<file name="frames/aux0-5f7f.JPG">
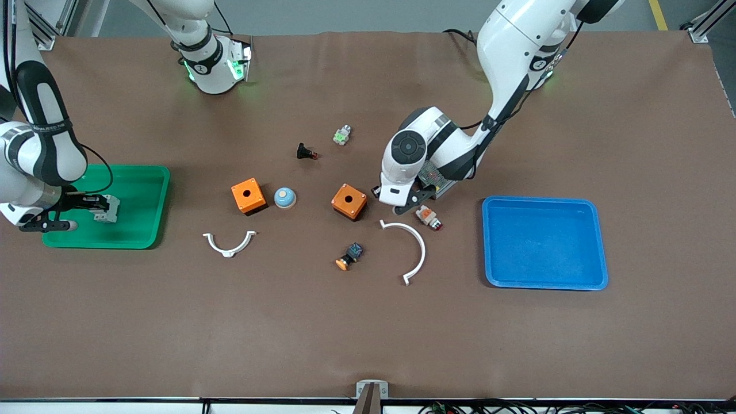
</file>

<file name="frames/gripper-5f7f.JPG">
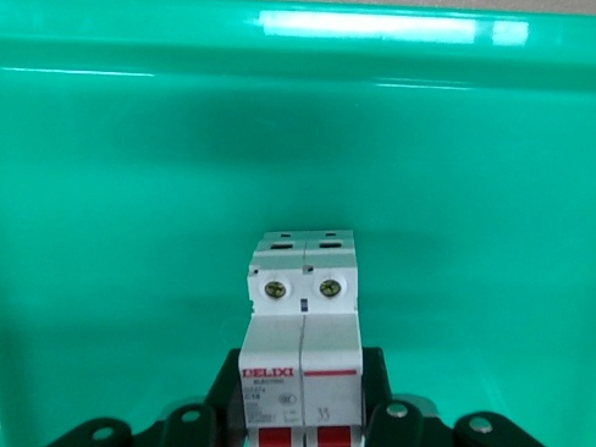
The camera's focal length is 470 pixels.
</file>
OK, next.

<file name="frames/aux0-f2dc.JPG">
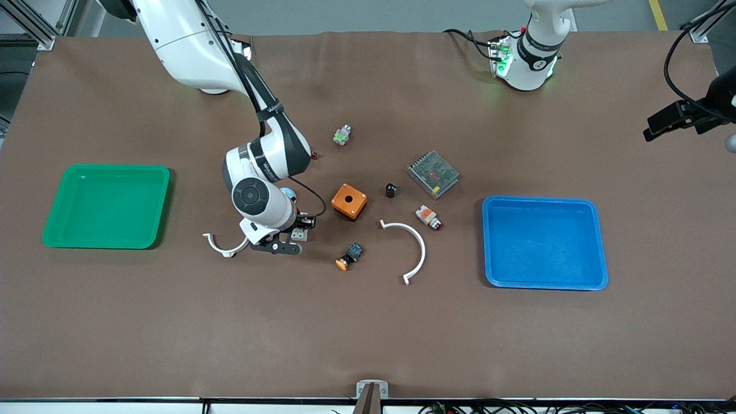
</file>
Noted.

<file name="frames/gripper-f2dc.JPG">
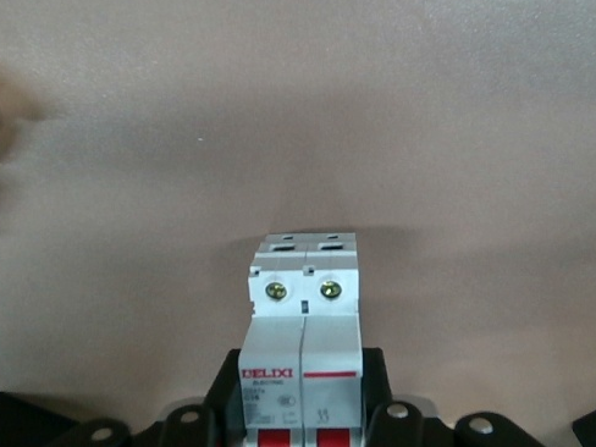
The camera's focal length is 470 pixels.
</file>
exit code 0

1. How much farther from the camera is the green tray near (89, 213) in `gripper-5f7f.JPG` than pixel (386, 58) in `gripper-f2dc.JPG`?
3.1 cm.
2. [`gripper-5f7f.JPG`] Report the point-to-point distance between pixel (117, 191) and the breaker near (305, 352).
Approximately 10.5 cm.
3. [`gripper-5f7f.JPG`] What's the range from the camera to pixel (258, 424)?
Approximately 14.5 cm.
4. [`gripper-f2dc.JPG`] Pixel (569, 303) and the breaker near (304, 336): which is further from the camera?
Pixel (569, 303).
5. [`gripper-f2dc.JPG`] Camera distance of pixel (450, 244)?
Approximately 18.9 cm.
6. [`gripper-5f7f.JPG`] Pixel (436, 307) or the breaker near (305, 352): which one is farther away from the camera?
Pixel (436, 307).
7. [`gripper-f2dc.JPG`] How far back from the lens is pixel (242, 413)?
Approximately 14.5 cm.
